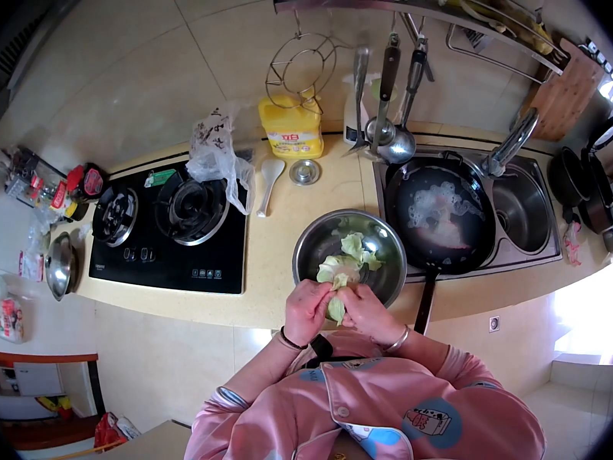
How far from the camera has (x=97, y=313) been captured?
4.553 feet

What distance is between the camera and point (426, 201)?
630 millimetres

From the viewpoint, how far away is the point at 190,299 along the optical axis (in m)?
0.60

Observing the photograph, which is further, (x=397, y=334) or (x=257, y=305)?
(x=257, y=305)

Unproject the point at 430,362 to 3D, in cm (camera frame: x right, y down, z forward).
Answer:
(19.9, 21.1, 29.8)

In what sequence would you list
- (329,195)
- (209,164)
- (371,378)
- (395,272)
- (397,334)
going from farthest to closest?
1. (329,195)
2. (209,164)
3. (395,272)
4. (397,334)
5. (371,378)

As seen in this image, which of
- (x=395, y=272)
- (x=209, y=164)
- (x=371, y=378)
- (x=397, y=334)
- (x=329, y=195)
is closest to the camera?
(x=371, y=378)

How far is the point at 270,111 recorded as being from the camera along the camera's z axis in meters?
0.51

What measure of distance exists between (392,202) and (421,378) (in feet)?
1.67

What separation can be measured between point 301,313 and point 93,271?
0.91 meters

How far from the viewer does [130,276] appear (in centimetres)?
63.9

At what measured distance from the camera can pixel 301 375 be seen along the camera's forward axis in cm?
30.7

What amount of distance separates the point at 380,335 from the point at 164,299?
2.023 feet

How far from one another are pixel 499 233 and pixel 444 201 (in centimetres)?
21.9

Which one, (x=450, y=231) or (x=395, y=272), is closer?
(x=395, y=272)

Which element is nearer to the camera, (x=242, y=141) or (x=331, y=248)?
(x=331, y=248)

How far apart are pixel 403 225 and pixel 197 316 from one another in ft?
2.07

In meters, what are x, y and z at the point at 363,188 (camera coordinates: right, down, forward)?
(0.156, -0.113, 0.631)

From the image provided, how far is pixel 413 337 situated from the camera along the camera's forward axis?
331 millimetres

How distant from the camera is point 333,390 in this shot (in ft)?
0.81

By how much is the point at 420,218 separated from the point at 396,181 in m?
0.13

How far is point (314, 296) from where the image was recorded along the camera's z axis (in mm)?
362

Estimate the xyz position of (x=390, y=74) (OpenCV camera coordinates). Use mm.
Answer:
(143, -262, 317)
